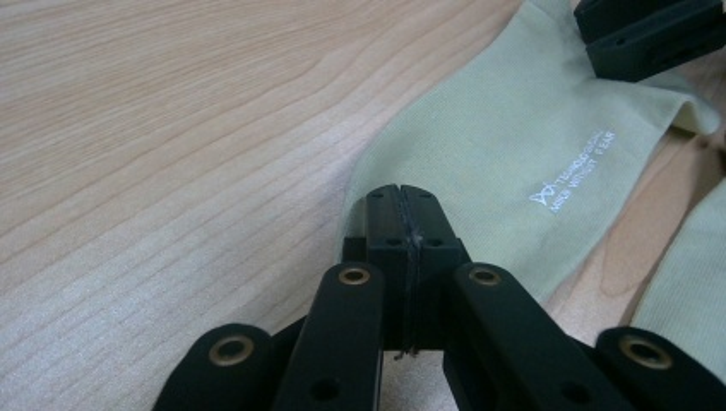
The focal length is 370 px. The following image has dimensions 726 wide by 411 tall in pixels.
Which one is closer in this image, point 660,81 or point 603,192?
point 603,192

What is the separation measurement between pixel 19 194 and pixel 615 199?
0.188 m

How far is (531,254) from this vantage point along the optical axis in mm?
102

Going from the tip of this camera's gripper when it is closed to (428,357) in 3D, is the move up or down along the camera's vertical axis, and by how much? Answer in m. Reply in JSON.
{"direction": "down", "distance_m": 0.033}

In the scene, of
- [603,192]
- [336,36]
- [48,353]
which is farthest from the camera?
[336,36]

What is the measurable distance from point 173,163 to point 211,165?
0.038 ft

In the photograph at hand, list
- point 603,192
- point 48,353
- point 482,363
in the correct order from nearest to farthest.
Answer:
point 482,363 < point 48,353 < point 603,192

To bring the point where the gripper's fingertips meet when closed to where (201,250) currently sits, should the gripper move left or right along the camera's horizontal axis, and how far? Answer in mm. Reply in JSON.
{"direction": "left", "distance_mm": 56}

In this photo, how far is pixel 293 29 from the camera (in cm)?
15.5

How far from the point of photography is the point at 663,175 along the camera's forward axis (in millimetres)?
144

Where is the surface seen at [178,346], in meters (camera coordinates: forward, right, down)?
(0.093, -0.046, 0.035)

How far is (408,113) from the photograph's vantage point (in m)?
0.136

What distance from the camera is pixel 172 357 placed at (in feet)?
0.301

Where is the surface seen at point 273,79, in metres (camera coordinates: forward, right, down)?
(0.140, -0.034, -0.048)

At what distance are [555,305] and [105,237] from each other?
132mm

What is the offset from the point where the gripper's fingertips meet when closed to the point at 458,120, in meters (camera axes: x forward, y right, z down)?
(0.024, 0.025, -0.039)

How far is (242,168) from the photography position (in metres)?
0.120

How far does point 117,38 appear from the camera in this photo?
0.456 ft

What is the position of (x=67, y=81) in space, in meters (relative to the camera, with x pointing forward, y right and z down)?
(0.127, -0.102, -0.043)

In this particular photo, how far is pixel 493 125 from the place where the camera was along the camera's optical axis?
5.47 inches

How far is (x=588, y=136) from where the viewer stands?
0.453 ft

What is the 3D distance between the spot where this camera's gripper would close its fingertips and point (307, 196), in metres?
0.030

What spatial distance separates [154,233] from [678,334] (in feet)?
0.497

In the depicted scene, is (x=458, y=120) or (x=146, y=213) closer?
(x=146, y=213)

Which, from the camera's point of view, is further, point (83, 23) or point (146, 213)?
point (83, 23)

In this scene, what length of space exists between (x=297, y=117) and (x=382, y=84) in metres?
0.038
